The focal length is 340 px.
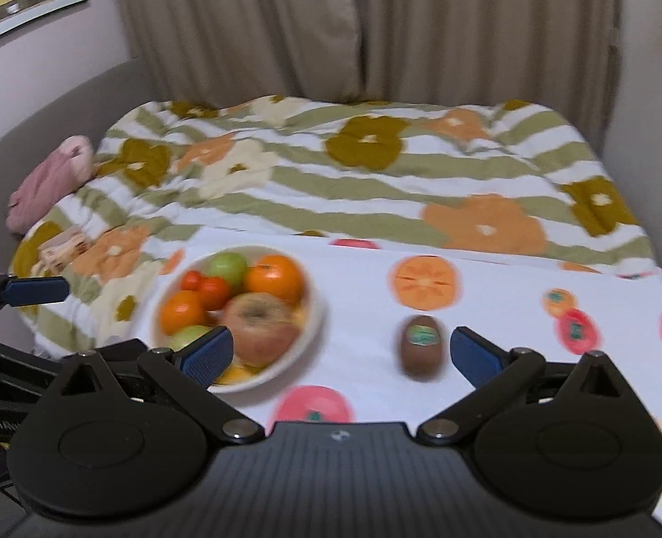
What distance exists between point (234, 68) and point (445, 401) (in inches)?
60.49

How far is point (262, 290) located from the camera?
0.35m

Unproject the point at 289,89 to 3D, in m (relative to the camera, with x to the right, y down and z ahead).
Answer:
(-0.181, -0.756, 1.290)

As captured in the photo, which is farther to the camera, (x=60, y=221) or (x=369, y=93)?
(x=369, y=93)

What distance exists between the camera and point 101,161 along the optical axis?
1.03 meters

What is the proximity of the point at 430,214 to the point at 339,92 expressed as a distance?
2.366 ft

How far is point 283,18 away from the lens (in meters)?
1.05

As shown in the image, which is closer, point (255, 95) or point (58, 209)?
point (58, 209)

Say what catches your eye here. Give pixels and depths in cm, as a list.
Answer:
- bowl (312, 329): 33.0 cm
- fruit-print cloth (493, 324): 33.8 cm

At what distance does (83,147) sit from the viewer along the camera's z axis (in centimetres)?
85.6

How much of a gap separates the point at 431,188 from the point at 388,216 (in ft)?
0.50

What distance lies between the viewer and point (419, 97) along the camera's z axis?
121.6 centimetres

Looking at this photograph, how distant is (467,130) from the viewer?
0.98 meters

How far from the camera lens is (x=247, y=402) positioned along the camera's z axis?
31.4cm

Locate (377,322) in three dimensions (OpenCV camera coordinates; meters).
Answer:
(0.050, 0.058, 0.362)

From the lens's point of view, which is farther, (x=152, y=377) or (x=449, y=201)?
(x=449, y=201)

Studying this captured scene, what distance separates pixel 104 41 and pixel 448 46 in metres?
1.57

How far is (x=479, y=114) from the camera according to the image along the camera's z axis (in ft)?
3.50
